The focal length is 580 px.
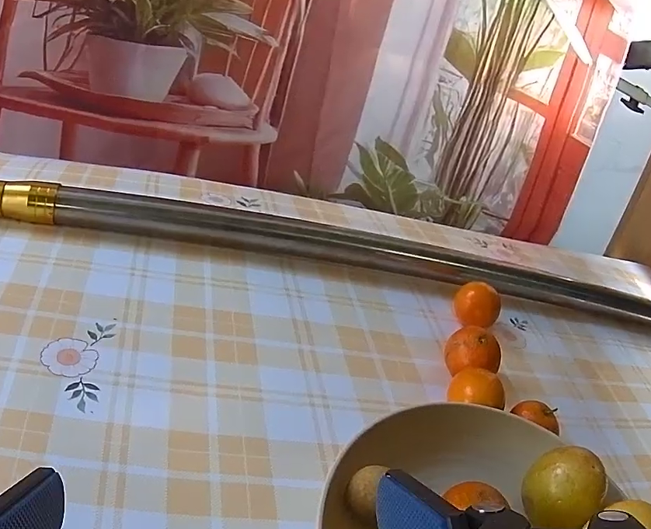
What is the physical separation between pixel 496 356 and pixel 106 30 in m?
0.654

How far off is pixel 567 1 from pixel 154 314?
2.537 feet

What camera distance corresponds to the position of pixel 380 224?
558mm

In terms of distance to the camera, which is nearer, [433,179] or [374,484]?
[374,484]

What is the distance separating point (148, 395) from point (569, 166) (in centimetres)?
83.0

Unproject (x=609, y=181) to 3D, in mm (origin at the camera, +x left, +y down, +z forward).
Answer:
(-679, -211, 1258)

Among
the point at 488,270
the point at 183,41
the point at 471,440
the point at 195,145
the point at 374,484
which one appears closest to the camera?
the point at 374,484

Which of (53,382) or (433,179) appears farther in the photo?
(433,179)

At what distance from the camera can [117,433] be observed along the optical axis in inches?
9.95

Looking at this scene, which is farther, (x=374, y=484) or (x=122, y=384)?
(x=122, y=384)

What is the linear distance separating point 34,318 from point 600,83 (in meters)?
0.879

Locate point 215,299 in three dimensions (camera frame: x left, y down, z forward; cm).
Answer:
(7.1, 2.2, 37.0)

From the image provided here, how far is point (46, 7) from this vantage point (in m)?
0.678

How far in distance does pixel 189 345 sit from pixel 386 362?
0.125 metres

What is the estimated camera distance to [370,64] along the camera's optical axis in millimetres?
800

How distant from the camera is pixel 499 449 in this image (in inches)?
11.92

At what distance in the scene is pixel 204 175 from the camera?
845 millimetres

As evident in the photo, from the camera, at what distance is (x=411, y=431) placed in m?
0.284

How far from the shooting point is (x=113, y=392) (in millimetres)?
274

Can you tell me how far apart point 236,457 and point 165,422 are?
3.9cm

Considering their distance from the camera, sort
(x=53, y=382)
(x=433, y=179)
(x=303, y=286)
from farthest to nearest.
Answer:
(x=433, y=179) > (x=303, y=286) > (x=53, y=382)

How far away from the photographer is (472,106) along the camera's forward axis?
33.06 inches

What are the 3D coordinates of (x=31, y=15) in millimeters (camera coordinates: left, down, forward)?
(384, -361, 680)
